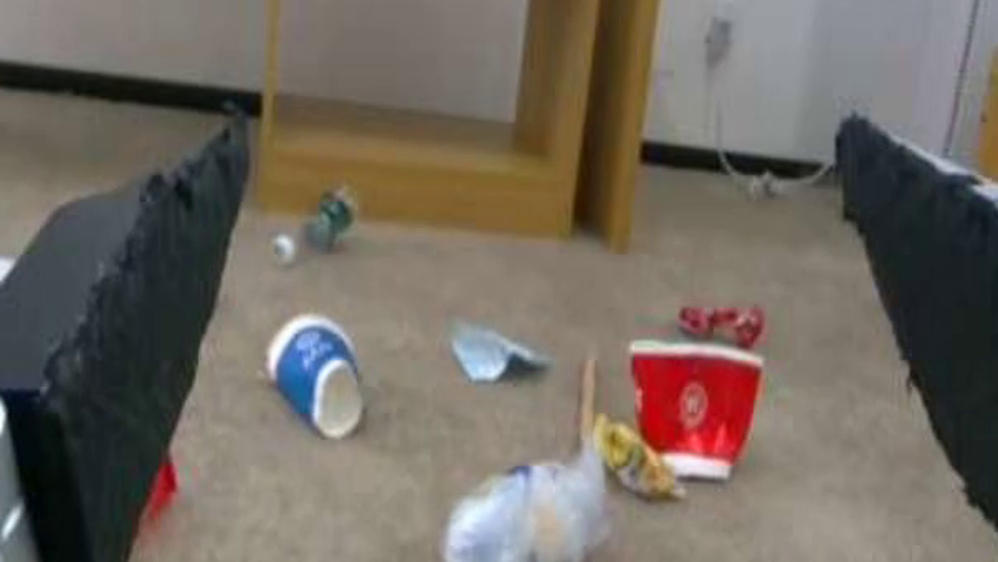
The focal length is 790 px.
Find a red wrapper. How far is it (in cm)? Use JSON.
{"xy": [699, 390], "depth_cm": 89.4}
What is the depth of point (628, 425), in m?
0.96
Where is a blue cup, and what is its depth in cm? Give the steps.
Location: (313, 371)
Edge pixels: (284, 325), (357, 422)
Size in the image = √((357 − 284)² + (422 − 325)²) = 121 px
Actual size ≈ 12.7 cm
Depth = focal length × actual size ÷ size in the image = 790 × 12.7 ÷ 121 = 82.9 cm
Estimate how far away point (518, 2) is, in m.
2.06
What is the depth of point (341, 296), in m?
1.15
